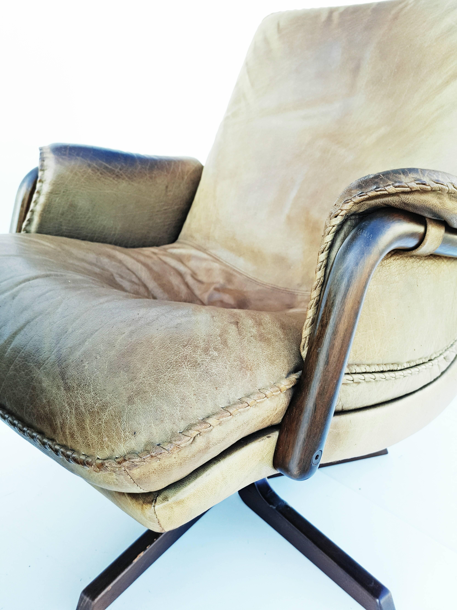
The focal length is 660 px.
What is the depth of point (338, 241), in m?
0.763
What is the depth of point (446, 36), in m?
1.039
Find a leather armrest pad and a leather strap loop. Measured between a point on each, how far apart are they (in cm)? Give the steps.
Leather armrest pad: at (112, 195), depth: about 120.7 cm
Leather strap loop: at (430, 238), depth: about 76.4 cm
Offset across the image: about 46.5 cm
Depth offset = 120.7 - 76.4 = 44.3 cm
Total distance = sqrt(offset across the image^2 + depth offset^2) = sqrt(46.5^2 + 44.3^2) = 64.2 cm
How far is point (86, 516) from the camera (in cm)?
107.0
